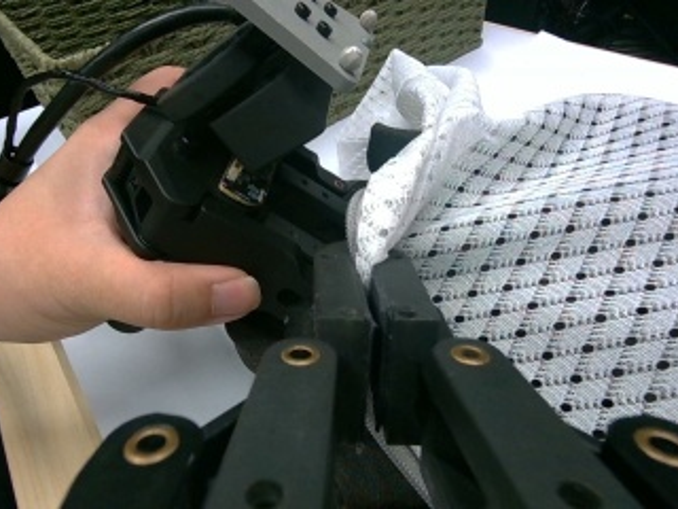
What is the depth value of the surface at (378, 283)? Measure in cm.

Around 9.2 centimeters.

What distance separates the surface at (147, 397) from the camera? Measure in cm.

I'd say 22.7 centimeters.

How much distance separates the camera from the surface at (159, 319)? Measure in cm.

Around 13.8 centimeters.

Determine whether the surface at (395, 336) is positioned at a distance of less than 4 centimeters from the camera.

No

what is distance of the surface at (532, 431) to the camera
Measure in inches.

2.2 inches from the camera.

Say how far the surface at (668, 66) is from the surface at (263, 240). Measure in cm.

Approximately 43.6 centimeters.

